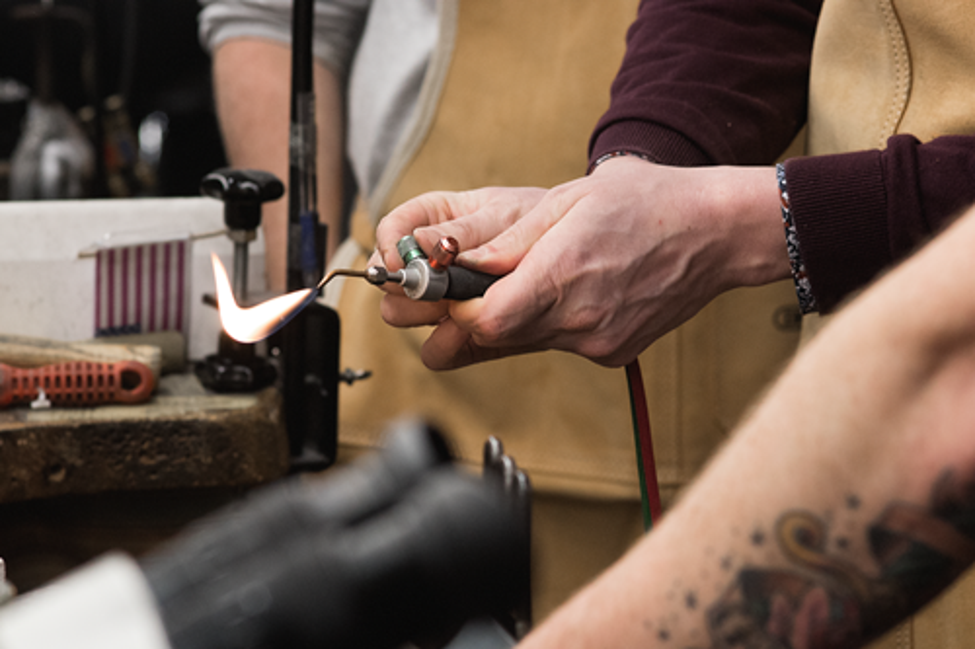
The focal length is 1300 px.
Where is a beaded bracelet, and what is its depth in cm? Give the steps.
Pixel: (794, 248)
Edges: (777, 164), (808, 312)
Size in the image = √((808 - 777)² + (312 - 164)²) = 151 px
True size ≈ 6.7 cm
Distance from the camera = focal length × true size / size in the image = 1300 × 6.7 / 151 = 57.7 cm
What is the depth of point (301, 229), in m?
0.672
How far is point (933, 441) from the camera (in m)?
0.358
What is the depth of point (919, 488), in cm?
36.2
